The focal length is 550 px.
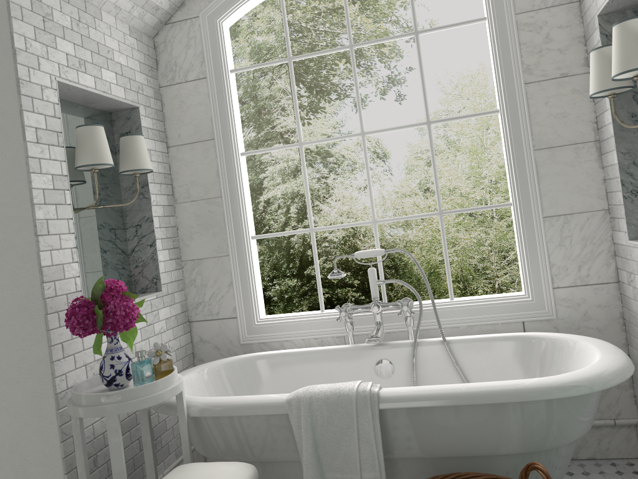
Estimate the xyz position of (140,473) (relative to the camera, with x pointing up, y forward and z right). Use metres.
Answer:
(-1.30, 2.80, -0.90)

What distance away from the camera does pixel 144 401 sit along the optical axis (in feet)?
6.81

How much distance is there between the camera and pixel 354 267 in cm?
841

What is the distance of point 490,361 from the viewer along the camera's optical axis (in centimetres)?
277

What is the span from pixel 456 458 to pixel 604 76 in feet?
5.71

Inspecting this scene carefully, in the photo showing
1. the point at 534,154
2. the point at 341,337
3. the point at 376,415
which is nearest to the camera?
the point at 376,415

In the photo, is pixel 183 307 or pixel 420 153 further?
pixel 420 153

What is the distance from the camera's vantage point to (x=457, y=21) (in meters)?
8.00

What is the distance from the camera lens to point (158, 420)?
9.91ft

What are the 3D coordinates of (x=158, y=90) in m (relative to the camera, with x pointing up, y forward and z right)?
(0.80, 3.50, -1.02)

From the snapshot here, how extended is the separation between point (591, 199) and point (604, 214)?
10cm

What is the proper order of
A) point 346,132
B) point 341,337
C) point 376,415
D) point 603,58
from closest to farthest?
point 376,415, point 603,58, point 341,337, point 346,132

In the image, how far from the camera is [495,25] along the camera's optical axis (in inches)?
119

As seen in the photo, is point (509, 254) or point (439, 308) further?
point (509, 254)

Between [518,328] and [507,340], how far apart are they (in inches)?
12.0

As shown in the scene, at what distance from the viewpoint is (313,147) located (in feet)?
28.0

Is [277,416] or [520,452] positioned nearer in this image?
[520,452]

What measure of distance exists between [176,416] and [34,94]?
191 cm

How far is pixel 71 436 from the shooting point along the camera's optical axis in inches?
93.6

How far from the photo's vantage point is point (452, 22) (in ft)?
26.3

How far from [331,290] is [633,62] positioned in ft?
22.1

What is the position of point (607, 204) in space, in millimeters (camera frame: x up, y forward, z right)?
(60, 2907, 1521)

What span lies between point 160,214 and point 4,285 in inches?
42.3
